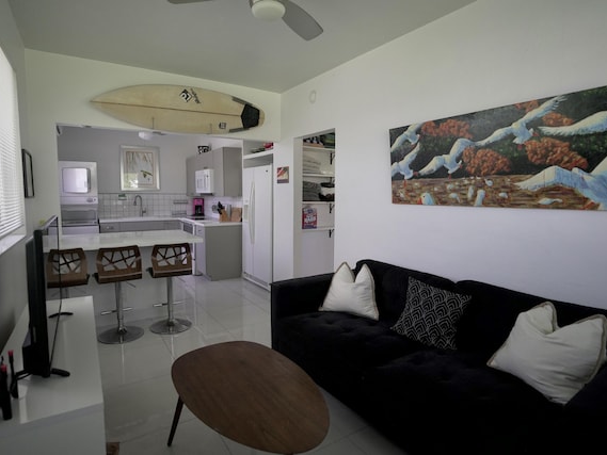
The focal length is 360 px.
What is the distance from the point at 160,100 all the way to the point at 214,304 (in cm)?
246

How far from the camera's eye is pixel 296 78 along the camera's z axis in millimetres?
4093

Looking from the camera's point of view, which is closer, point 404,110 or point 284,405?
point 284,405

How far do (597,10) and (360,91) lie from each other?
71.6 inches

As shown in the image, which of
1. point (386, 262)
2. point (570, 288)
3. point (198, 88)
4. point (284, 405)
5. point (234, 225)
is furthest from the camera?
point (234, 225)

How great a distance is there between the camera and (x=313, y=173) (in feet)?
15.7

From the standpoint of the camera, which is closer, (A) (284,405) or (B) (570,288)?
(A) (284,405)

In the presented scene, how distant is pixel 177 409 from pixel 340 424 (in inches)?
38.6

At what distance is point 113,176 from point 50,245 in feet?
16.4

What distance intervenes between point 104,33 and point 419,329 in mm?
3382

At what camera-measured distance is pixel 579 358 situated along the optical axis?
166 cm

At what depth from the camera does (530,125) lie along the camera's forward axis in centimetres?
224

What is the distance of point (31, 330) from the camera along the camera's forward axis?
1.36m

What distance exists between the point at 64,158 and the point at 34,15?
4345mm

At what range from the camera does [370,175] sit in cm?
338

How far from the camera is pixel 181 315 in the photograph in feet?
13.2

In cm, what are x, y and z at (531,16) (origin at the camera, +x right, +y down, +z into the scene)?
(138, -128, 224)

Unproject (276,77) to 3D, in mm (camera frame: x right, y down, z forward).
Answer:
(-306, -1704, 4049)

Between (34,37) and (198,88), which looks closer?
(34,37)

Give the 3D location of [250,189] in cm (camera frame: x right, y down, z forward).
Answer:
(-81, -58, 539)

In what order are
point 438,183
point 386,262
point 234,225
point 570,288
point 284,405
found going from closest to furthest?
point 284,405
point 570,288
point 438,183
point 386,262
point 234,225

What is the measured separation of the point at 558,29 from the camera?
2133 mm

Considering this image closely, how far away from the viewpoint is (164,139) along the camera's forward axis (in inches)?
278
